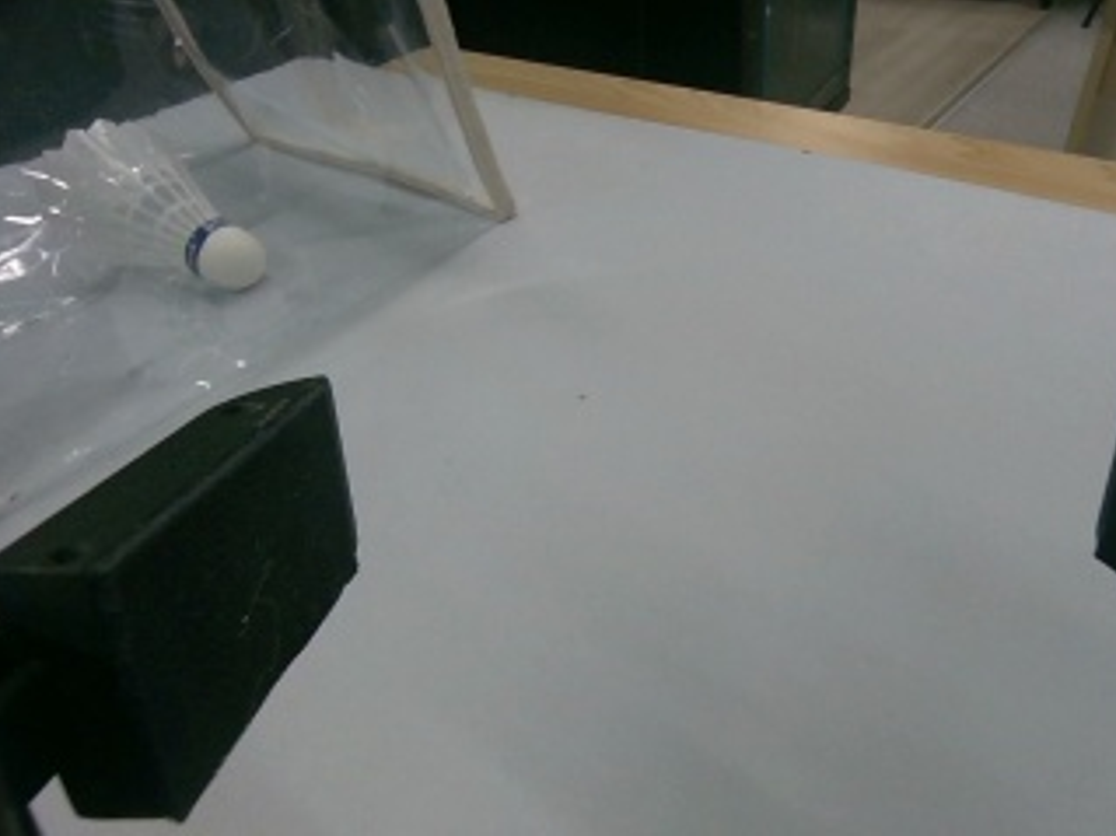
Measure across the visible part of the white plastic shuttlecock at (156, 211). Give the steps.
True span ≈ 5.0 cm
Edge pixels: (116, 253), (190, 177)
Apparent span = √((190 - 116)² + (253 - 177)²) = 106 px
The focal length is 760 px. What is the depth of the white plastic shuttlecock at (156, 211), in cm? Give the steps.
Depth = focal length × true span / apparent span = 760 × 5.0 / 106 = 35.8 cm
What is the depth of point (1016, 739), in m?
0.164
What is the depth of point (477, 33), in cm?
149.2
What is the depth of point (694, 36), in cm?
144.2
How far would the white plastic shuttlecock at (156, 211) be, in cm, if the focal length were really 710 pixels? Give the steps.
Depth = focal length × true span / apparent span = 710 × 5.0 / 106 = 33.5 cm
